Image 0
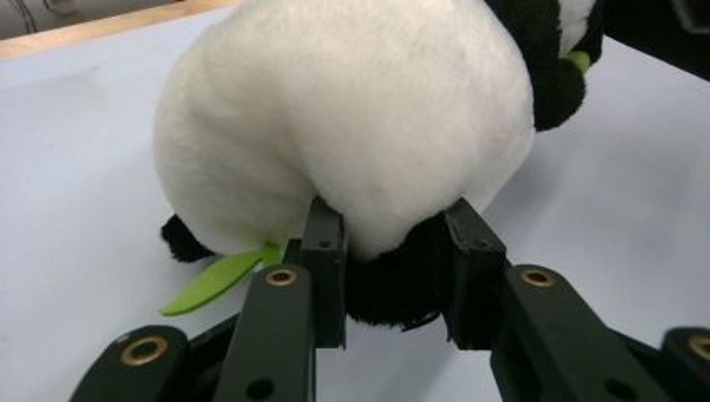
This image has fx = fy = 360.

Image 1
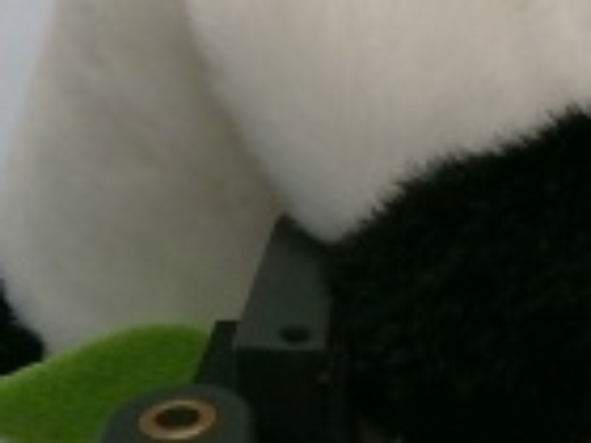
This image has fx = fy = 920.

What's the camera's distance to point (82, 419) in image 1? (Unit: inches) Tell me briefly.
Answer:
Roughly 5.6 in.
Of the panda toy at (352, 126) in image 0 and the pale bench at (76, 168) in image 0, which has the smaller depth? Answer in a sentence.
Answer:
It's the panda toy.
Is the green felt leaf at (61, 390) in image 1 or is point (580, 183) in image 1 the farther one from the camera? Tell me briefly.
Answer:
Looks like the green felt leaf at (61, 390) in image 1.
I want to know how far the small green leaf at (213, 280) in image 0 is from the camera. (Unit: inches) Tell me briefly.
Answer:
Approximately 4.7 in.
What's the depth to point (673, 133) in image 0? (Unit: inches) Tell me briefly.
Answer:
Roughly 12.2 in from the viewpoint.
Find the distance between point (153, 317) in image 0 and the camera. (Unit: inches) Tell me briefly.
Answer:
Estimated at 5.9 in.
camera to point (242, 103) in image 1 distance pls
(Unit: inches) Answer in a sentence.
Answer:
I'd estimate 3.7 in.
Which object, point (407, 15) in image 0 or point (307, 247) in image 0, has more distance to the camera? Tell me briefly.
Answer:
Point (407, 15) in image 0, by depth.
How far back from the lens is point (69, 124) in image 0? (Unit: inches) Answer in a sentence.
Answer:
It's 8.3 in away.
